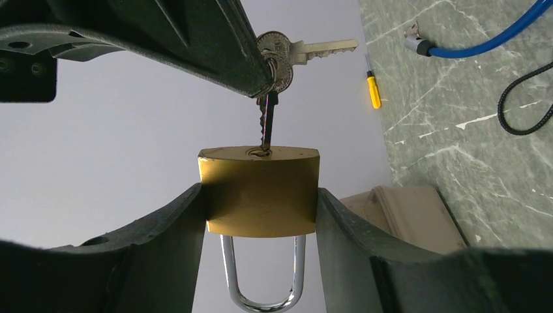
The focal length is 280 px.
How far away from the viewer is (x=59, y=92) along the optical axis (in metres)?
0.672

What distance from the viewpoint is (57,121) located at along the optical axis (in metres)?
0.668

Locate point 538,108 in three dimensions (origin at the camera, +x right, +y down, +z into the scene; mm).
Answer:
(295, -56, 312)

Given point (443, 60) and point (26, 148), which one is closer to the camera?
point (443, 60)

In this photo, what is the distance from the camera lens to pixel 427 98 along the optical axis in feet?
1.685

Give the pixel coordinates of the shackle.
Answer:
[262,301]

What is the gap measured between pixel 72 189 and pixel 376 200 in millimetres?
683

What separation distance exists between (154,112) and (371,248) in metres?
0.705

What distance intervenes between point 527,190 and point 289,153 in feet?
1.206

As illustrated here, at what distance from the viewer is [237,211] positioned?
0.129 metres

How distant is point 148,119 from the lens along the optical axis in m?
0.683

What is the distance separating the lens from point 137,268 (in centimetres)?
6.7

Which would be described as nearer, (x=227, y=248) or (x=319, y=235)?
(x=319, y=235)

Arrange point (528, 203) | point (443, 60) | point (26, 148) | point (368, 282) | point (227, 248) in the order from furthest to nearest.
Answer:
point (26, 148), point (443, 60), point (528, 203), point (227, 248), point (368, 282)

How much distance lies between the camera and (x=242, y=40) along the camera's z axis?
0.111 meters

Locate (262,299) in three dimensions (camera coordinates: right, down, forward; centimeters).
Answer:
(-3.3, 34.7, 68.7)

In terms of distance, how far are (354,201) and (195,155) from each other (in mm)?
385

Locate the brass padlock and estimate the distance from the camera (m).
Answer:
(259, 182), 0.125 m

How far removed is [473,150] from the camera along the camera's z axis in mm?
419
